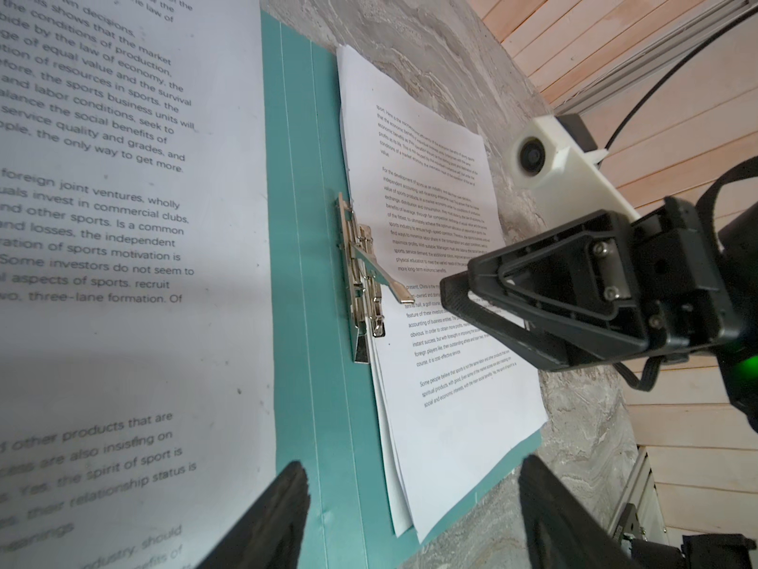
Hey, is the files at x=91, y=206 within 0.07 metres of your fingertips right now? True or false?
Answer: False
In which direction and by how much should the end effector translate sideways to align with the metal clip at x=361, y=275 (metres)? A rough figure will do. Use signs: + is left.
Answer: +0.03
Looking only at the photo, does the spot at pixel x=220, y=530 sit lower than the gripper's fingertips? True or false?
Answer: True
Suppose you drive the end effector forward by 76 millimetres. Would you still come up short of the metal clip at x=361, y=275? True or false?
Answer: True
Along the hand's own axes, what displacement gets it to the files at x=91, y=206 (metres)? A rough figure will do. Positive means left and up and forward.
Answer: +0.12, +0.06, +0.06
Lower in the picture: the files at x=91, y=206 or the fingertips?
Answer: The fingertips
